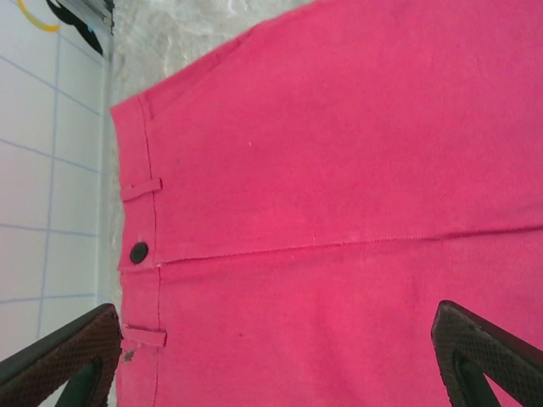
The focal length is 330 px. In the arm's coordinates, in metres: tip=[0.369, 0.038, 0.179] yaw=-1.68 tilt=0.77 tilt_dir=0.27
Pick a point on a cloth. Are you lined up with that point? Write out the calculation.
Cloth: pixel (331, 178)
Going straight down, the gripper lands at: (352, 299)
Gap right in the image ~ -0.010 m
Gap up in the image ~ 0.095 m
Image right, in the arm's axes = (cos(yaw), sin(yaw)) = (cos(-1.68), sin(-1.68)) = (-0.109, -0.994)
Image up, in the arm's axes = (-sin(yaw), cos(yaw)) = (0.994, -0.109)
Move = gap right * image right + gap up * image up = -0.010 * (-0.109, -0.994) + 0.095 * (0.994, -0.109) = (0.096, 0.000) m
Goal = tip + move = (0.369, 0.038) + (0.096, 0.000) = (0.465, 0.038) m
Length of the move = sqrt(0.096**2 + 0.000**2) = 0.096 m
Lined up (within 0.02 m)? 0.096 >= 0.02, so no
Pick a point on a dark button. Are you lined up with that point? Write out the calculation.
Dark button: pixel (138, 253)
Going straight down, the gripper lands at: (352, 299)
Gap right in the image ~ -0.205 m
Gap up in the image ~ 0.043 m
Image right, in the arm's axes = (cos(yaw), sin(yaw)) = (cos(-1.68), sin(-1.68)) = (-0.109, -0.994)
Image up, in the arm's axes = (-sin(yaw), cos(yaw)) = (0.994, -0.109)
Move = gap right * image right + gap up * image up = -0.205 * (-0.109, -0.994) + 0.043 * (0.994, -0.109) = (0.065, 0.199) m
Goal = tip + move = (0.369, 0.038) + (0.065, 0.199) = (0.434, 0.237) m
Length of the move = sqrt(0.065**2 + 0.199**2) = 0.209 m
Lined up (within 0.02 m)? 0.209 >= 0.02, so no
